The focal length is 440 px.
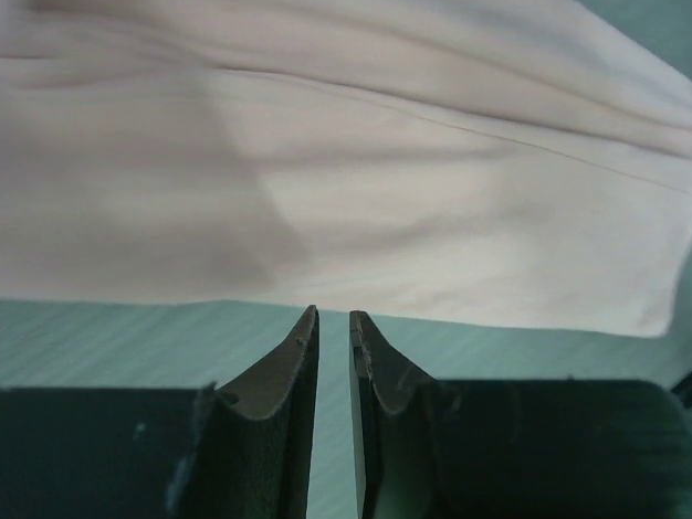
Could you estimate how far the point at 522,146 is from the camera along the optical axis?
0.773ft

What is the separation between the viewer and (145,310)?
19.1cm

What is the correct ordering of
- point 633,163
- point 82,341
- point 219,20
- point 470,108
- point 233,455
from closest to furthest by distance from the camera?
point 233,455 < point 219,20 < point 82,341 < point 470,108 < point 633,163

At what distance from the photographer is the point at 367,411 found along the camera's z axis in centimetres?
7.2

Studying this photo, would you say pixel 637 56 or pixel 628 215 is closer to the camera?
pixel 637 56

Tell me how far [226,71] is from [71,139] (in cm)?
6.3

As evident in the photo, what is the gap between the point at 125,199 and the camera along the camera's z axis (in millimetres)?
173

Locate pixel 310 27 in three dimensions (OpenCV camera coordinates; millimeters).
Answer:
(-15, -95, 177)

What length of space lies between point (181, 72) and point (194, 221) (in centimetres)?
5.9

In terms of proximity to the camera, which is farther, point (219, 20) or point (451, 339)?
point (451, 339)

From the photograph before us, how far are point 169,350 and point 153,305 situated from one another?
0.024 metres

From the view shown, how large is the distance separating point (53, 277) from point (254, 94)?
0.110 meters

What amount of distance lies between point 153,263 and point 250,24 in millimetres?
105

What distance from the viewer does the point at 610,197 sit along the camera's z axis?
27.4 centimetres

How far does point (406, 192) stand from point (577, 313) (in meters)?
0.170

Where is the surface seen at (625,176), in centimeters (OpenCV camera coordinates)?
(17.7, -5.3, 27.3)

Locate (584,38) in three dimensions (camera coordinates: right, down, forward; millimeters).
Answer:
(126, -117, 227)

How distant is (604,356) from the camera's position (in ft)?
1.081

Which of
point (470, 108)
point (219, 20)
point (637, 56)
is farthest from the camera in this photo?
point (637, 56)

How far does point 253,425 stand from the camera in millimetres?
43

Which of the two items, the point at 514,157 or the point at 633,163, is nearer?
the point at 514,157

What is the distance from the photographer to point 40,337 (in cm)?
17.8

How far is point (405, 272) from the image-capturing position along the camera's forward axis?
23.6cm
